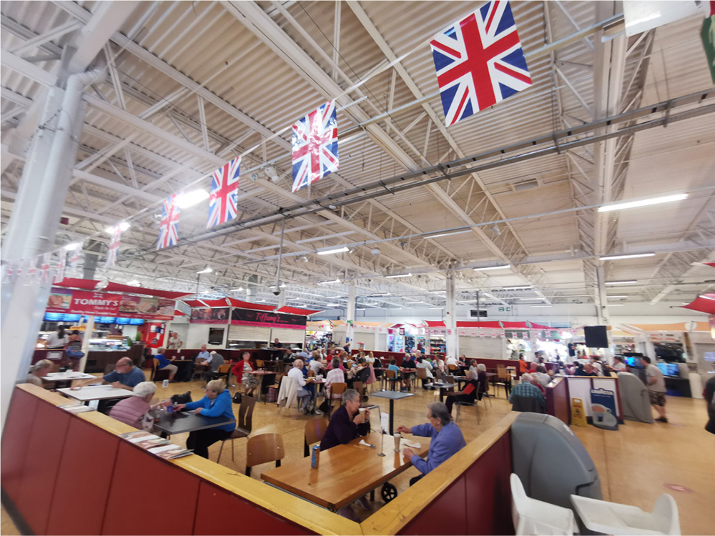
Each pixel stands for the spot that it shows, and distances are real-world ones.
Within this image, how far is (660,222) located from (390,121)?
30.3 ft

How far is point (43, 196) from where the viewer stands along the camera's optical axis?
13.4ft

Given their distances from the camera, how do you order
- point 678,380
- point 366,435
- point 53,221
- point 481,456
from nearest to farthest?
point 481,456 < point 366,435 < point 53,221 < point 678,380

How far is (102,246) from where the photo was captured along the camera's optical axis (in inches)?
569

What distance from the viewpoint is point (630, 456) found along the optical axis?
514 centimetres

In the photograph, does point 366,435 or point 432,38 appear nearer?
point 432,38

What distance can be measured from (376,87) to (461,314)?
2797cm

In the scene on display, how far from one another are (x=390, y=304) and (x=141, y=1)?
31368 millimetres

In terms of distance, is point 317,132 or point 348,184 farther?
point 348,184

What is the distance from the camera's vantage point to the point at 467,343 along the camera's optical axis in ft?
53.4

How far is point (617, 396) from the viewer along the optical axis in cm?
718

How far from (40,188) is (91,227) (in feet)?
35.2

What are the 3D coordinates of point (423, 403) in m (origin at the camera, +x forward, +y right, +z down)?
(9.20, 1.93, 3.95)

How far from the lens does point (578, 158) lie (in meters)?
6.36

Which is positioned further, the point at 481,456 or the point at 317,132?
the point at 317,132

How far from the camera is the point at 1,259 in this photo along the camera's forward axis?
383 cm

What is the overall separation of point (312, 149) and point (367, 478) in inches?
135

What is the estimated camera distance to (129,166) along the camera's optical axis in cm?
723

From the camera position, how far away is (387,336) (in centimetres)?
1986

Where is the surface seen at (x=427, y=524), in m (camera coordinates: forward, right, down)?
(1.43, 0.32, 1.16)

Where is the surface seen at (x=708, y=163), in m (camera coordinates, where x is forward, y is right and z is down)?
(6.28, 6.98, -2.08)

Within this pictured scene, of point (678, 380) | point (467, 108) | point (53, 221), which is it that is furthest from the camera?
point (678, 380)

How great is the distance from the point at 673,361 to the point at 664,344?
68cm
